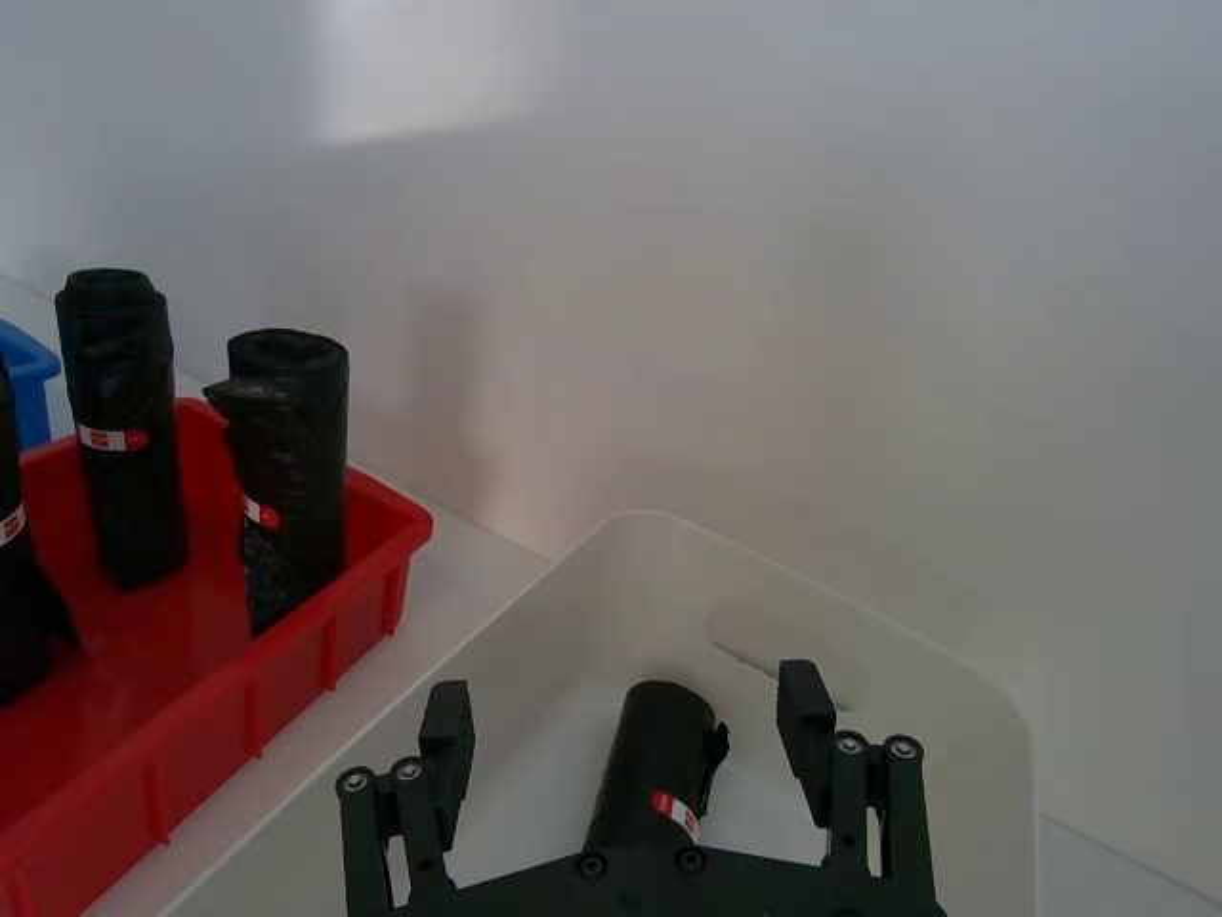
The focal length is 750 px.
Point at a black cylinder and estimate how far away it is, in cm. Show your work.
Position in the image: (661, 767)
Edge pixels: (608, 760), (709, 789)
Apparent size = sqrt((709 - 608)**2 + (789 - 760)**2) = 105 px
True size ~ 4.8 cm
Distance = focal length * true size / apparent size = 750 * 4.8 / 105 = 34.3 cm
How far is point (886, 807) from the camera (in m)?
0.14
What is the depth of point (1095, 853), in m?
0.39
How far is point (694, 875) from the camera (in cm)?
11.1
